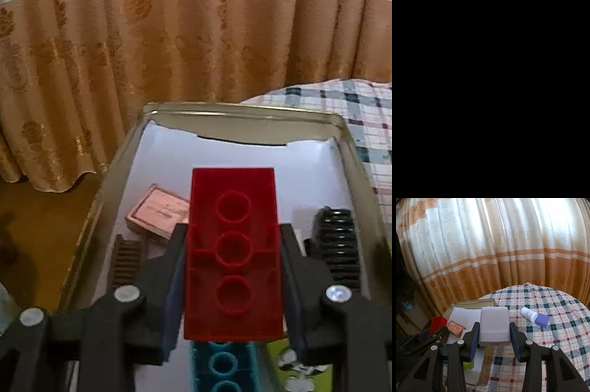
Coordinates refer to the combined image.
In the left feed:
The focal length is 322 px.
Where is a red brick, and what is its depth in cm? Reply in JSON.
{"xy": [232, 253], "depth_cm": 10.6}
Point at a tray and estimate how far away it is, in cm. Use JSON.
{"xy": [242, 111], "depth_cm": 31.2}
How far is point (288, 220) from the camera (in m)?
0.257
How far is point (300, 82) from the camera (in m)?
0.666
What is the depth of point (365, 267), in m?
0.209
